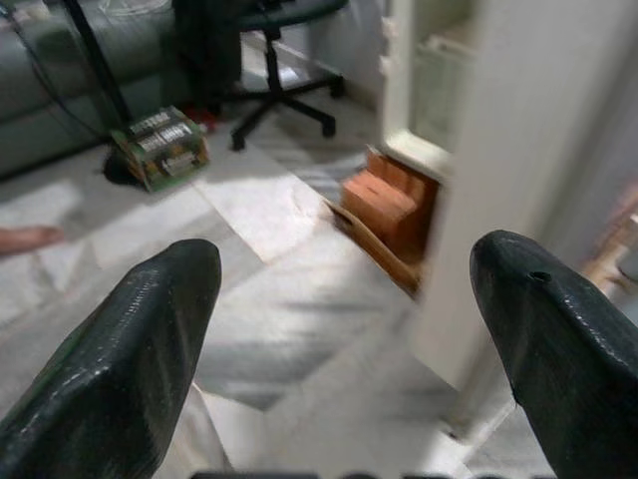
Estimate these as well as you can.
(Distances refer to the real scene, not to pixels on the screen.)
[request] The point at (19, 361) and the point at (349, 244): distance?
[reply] 31.3in
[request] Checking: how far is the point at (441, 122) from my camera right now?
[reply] 35.8in
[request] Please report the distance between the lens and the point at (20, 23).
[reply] 46.9in
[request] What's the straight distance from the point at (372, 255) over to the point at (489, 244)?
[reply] 36.5in
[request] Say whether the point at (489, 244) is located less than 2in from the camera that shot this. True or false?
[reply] false
